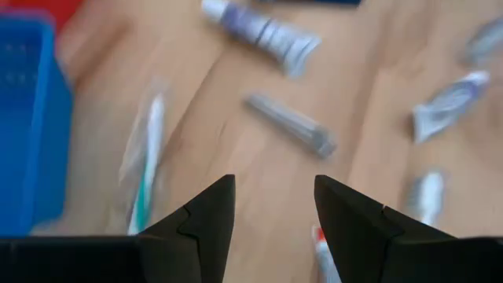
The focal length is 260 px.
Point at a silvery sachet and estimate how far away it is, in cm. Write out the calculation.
Position in the image: (291, 125)
Opposite edges: (253, 94), (333, 151)
Size in pixels = √((333 − 253)² + (151 − 94)²) = 98 px
Physical size ≈ 7.7 cm
Depth = focal length × physical size / size in pixels = 260 × 7.7 / 98 = 20.4 cm
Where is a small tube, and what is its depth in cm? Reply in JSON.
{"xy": [262, 31], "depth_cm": 20.0}
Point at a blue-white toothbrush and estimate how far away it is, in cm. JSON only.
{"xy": [148, 164], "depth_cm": 16.7}
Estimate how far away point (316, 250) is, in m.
0.17
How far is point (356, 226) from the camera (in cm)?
7.1
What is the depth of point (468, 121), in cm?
23.9
